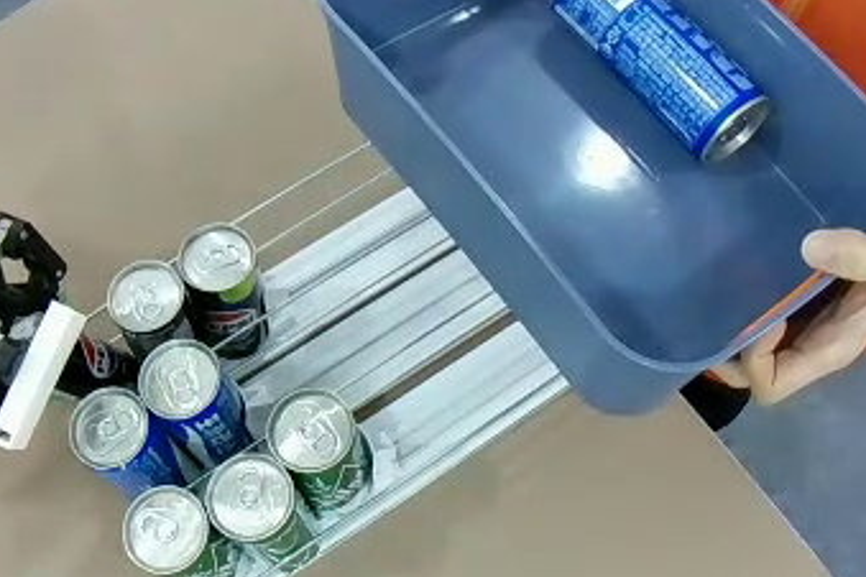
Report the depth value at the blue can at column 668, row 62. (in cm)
46.7 centimetres
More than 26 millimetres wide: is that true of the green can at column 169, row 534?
yes
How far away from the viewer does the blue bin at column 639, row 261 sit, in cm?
49.1 centimetres
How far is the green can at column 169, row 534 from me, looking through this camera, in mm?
511 millimetres
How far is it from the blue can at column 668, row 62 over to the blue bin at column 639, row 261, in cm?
11.1 centimetres
